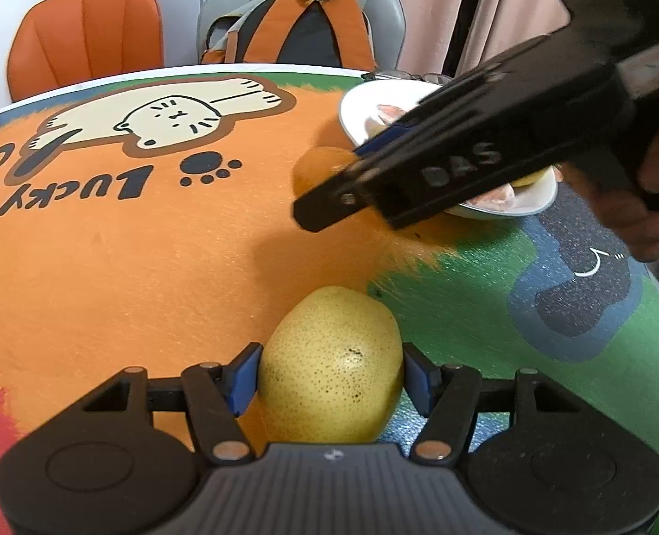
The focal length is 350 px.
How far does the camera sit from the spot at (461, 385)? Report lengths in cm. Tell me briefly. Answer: 8.8 cm from the camera.
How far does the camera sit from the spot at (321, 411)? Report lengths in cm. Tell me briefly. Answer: 11.3 cm from the camera.
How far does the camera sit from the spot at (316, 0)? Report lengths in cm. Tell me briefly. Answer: 57.7 cm from the camera.
